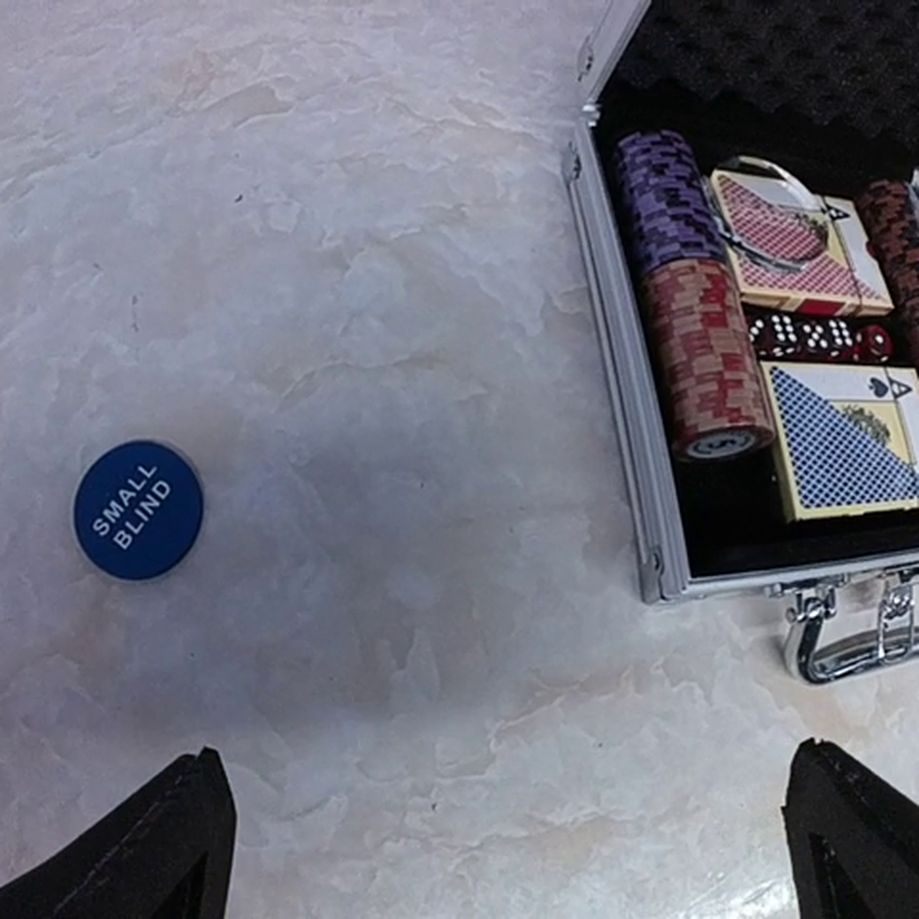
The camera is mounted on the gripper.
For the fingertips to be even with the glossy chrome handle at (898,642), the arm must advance 11 cm.
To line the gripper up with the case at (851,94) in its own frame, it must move 13 cm up.
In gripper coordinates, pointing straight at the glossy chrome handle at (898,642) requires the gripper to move down.
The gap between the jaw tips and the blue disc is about 18 cm.
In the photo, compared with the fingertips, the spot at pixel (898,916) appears lower.
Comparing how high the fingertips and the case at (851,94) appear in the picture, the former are lower.
